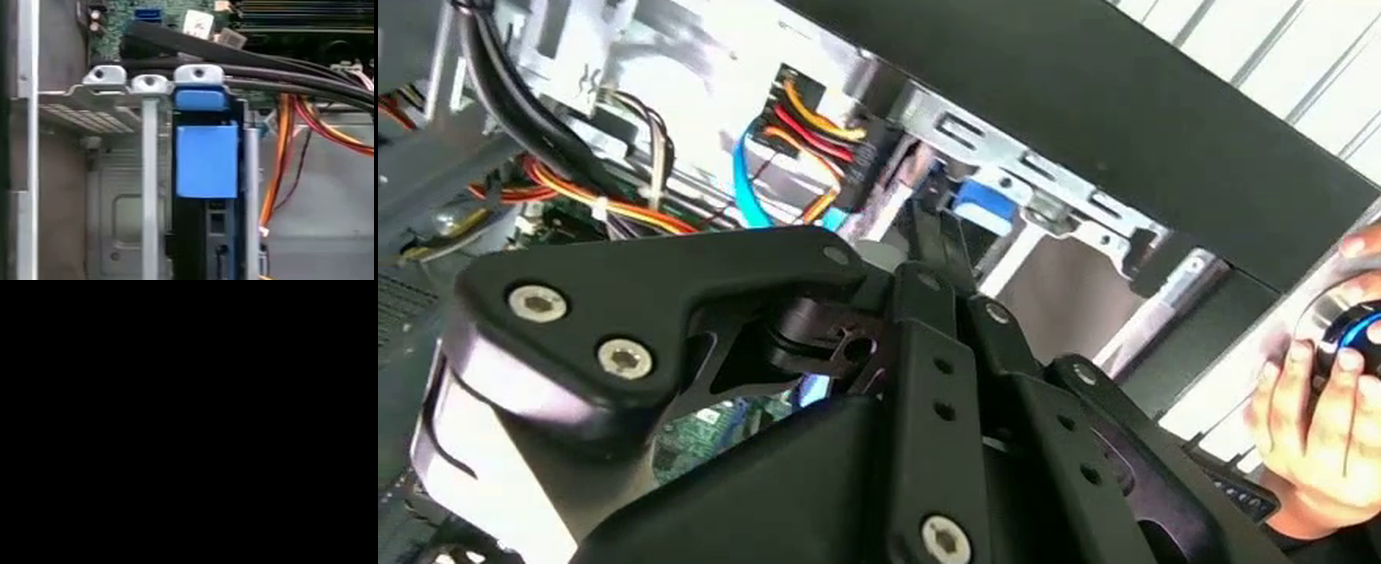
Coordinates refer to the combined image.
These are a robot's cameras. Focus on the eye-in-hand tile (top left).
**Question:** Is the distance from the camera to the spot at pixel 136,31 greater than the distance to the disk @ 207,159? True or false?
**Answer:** True

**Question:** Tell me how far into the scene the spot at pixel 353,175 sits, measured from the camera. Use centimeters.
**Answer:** About 33.2 cm

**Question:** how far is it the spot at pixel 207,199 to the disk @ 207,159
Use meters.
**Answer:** About 0.015 m

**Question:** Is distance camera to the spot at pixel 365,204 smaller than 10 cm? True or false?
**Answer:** False

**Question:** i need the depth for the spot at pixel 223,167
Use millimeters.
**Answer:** About 183 mm

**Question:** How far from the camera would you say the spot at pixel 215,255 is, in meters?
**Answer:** About 0.185 m

